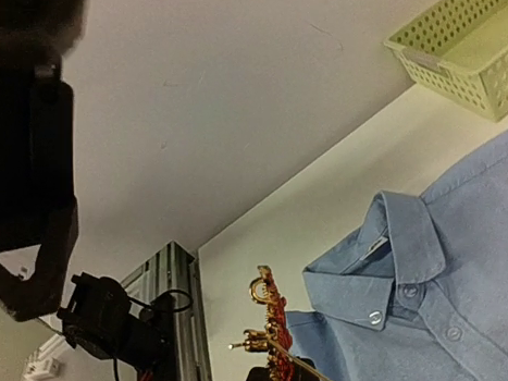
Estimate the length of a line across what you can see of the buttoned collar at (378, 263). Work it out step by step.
Actual span ≈ 14.3 cm
Endpoints: (327, 315), (429, 213)
Span in pixels = sqrt((429 - 327)^2 + (315 - 213)^2) = 144 px
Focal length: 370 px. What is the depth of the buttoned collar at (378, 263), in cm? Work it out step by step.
Distance from the camera = focal length * actual span / span in pixels = 370 * 14.3 / 144 = 36.7 cm
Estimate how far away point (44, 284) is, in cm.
9.7
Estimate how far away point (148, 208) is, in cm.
55.5
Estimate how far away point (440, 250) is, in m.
0.317
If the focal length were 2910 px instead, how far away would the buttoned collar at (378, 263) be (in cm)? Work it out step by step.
Distance from the camera = focal length * actual span / span in pixels = 2910 * 14.3 / 144 = 289.0 cm
